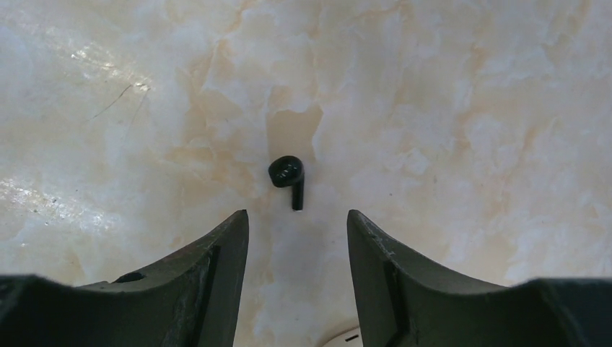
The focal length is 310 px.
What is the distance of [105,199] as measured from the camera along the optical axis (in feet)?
0.47

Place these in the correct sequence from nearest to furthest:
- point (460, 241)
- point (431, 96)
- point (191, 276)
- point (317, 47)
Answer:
point (191, 276), point (317, 47), point (431, 96), point (460, 241)

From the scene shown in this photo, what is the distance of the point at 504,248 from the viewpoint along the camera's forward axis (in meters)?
0.23

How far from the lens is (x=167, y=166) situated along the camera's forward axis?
149 millimetres

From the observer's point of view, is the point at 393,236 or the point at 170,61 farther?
the point at 393,236

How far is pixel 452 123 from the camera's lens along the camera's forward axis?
0.19 metres

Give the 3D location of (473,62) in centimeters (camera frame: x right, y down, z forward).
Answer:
(10.3, -6.9, 19.0)

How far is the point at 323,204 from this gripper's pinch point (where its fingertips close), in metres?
0.03

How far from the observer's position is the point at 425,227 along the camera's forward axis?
0.20 m

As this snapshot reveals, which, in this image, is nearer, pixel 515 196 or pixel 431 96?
pixel 431 96

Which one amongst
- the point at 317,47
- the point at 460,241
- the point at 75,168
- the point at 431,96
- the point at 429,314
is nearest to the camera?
the point at 429,314

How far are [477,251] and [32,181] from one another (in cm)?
26.1

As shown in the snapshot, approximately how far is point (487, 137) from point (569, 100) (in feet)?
0.25

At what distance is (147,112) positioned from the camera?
0.14 metres

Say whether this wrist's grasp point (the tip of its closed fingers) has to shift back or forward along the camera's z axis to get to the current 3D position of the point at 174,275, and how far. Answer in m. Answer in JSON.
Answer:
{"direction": "back", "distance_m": 0.074}

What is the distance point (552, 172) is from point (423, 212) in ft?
0.38

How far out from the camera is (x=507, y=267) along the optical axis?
0.767ft

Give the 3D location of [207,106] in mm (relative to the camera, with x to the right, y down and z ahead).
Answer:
(-47, -33, 149)

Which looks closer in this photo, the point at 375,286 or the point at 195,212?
the point at 375,286

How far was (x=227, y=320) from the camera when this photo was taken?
0.10m

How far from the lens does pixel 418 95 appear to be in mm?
183

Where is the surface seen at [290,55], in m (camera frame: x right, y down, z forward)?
(-0.008, -0.060, 0.156)

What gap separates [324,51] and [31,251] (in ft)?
0.55

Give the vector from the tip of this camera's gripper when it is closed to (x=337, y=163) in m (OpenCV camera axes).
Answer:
(0.021, -0.028, 0.026)

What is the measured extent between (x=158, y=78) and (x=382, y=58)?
0.379 ft

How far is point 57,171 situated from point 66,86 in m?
0.04

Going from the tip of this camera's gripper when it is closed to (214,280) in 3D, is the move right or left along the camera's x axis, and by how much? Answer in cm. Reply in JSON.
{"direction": "left", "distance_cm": 2.2}
